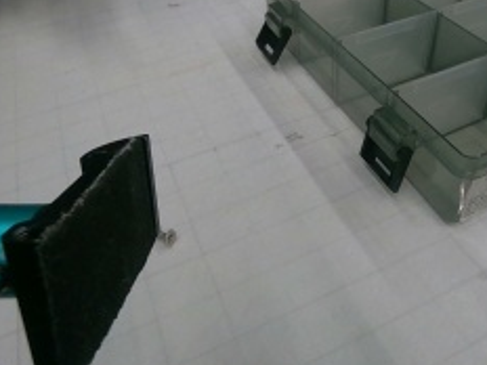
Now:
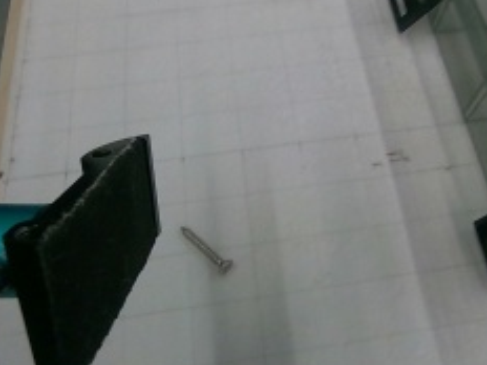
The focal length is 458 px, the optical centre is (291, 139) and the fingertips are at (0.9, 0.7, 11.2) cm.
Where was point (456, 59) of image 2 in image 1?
[320, 73]
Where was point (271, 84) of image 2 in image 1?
[184, 120]
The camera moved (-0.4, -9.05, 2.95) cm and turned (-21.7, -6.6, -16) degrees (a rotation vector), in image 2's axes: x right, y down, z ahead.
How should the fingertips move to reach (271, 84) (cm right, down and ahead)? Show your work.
In image 1: (184, 120)
Lens distortion: small
Corrected for the turn = (184, 120) rotated by (21.7, 6.6, 16) degrees = (266, -86)
Disparity in y = -86 − 84 = -170 px
Pixels from centre = -86 − 139 = -225 px
Depth = (focal length × move down − pixels from centre × move ahead) ÷ disparity = (458 × (-9.05) − (-225) × 2.95) ÷ (-170) = (-4144.9 − (-663.75)) ÷ (-170) = -3481.15 ÷ (-170) = 20.5 cm
Right of the camera = (x − centre x) × depth ÷ focal length = (271 − 291) × 20.5 ÷ 458 = -0.9 cm
Down from the camera = (y − centre y) × depth ÷ focal length = (84 − 139) × 20.5 ÷ 458 = -2.5 cm
Offset = (right, down, depth) − fingertips = (-0.9, -2.5, 20.5) − (0.9, 0.7, 11.2) = (-1.8, -3.2, 9.3) cm
Would the fingertips close on that exact spot? no
